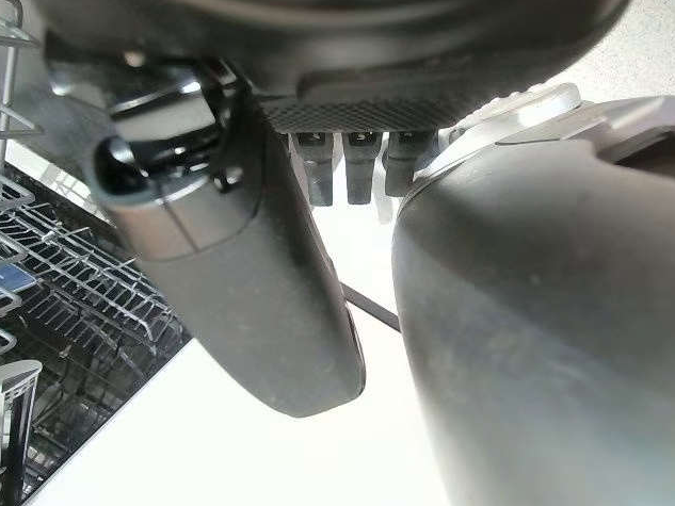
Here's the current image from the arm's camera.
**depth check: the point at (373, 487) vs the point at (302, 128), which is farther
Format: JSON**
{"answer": "point at (373, 487)"}

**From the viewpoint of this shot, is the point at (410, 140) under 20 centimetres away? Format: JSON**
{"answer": true}

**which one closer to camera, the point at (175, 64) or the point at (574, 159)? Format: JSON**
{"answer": "point at (175, 64)"}

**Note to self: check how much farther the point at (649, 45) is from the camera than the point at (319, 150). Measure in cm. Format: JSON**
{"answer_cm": 46.0}

